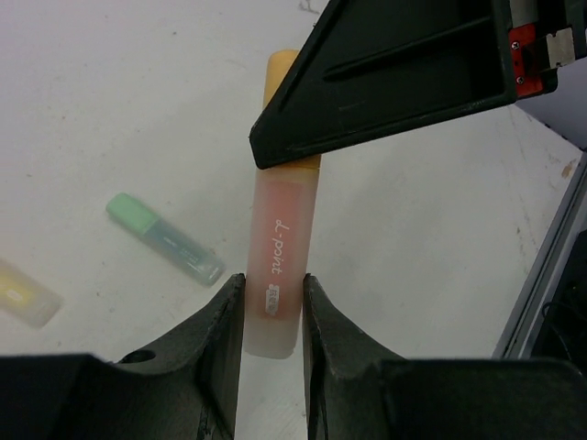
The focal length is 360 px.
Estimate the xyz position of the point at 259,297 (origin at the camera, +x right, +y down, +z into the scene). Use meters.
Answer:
(-0.015, 0.028, 0.137)

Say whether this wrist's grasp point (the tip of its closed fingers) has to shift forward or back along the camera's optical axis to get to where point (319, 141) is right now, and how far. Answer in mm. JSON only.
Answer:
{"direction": "back", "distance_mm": 29}

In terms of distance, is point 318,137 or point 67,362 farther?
point 318,137

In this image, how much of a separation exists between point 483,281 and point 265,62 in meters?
0.367

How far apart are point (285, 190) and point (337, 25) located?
0.057 meters

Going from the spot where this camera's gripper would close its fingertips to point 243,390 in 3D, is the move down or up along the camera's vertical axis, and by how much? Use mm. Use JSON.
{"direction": "down", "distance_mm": 111}

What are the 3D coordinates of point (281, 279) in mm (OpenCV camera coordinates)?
(-7, 21, 135)

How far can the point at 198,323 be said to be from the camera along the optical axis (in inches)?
3.74

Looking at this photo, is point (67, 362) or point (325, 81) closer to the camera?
point (67, 362)

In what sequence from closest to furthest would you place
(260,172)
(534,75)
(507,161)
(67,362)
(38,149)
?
(67,362)
(534,75)
(260,172)
(38,149)
(507,161)

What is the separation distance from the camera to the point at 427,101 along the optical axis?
0.369 ft

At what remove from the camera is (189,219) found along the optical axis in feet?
1.121

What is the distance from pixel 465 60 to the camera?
10.6 cm

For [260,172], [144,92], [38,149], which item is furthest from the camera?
[144,92]

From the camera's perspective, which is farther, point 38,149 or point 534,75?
point 38,149

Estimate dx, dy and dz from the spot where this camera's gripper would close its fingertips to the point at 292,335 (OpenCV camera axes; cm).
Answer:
(0.5, 2.0, -0.6)

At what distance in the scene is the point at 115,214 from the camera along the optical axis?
0.318m

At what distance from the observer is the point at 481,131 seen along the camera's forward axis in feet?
1.580

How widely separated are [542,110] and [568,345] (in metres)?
0.366

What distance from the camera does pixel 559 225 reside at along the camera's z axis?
17.16 inches

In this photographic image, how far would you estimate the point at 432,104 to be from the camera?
112mm

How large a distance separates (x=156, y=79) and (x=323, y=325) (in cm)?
40.6

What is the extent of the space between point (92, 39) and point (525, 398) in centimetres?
51.8

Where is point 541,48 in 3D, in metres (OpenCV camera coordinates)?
(0.065, -0.047, 0.095)

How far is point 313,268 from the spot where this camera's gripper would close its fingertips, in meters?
0.200

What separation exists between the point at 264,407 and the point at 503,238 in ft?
1.044

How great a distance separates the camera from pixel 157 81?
40.7cm
